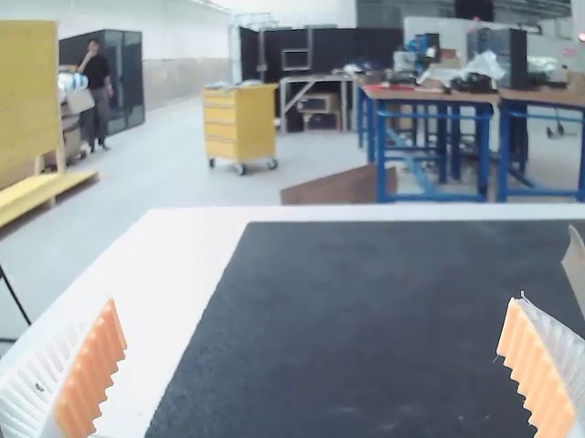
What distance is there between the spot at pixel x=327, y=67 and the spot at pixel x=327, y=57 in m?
0.15 metres

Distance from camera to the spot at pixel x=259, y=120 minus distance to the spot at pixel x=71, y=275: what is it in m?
2.40 metres

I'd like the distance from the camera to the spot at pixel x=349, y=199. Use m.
3.16 metres

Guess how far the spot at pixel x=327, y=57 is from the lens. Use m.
7.55 metres

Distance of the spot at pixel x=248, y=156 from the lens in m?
5.15 metres

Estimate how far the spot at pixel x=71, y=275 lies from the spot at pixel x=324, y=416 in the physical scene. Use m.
2.71 metres

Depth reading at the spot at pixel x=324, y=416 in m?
0.44 metres

